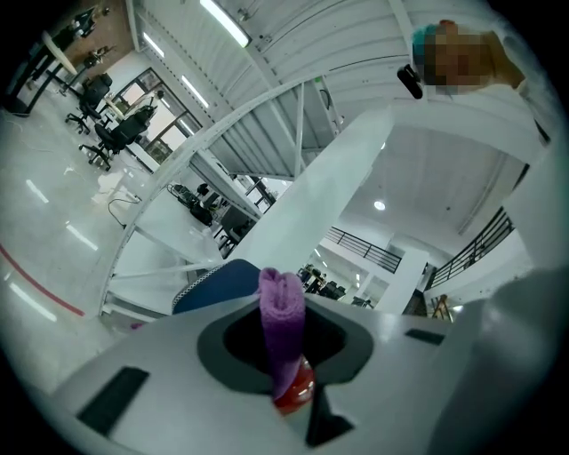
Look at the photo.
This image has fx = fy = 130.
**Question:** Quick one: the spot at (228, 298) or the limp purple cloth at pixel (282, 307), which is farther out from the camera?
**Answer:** The spot at (228, 298)

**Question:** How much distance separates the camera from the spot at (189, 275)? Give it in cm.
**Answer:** 99.3 centimetres

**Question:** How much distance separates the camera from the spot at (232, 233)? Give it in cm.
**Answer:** 144.1 centimetres

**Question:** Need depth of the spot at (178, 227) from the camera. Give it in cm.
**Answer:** 71.6 centimetres

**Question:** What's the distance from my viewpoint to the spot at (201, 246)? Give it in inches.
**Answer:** 30.6 inches

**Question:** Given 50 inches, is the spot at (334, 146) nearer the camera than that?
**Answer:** Yes

